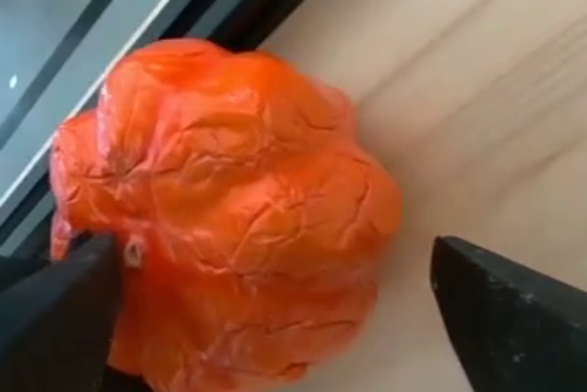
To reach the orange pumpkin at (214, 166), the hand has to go left.
